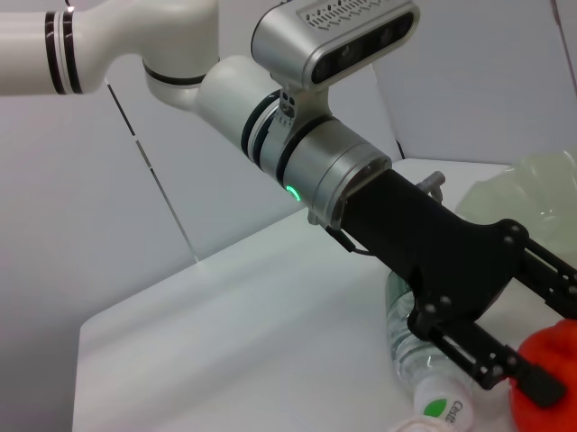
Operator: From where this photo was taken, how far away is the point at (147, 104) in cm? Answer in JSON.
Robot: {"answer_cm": 83.6}
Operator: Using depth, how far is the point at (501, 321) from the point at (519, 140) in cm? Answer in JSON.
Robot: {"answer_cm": 35.1}
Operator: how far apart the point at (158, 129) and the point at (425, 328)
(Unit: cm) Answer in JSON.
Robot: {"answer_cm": 65.1}
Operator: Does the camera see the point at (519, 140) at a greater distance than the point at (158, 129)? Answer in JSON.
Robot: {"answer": false}
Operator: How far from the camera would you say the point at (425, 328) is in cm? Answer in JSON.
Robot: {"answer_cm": 29.5}
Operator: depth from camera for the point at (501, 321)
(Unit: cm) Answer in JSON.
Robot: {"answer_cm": 42.9}
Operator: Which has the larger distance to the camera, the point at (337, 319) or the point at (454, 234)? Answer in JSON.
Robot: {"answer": "point at (337, 319)"}
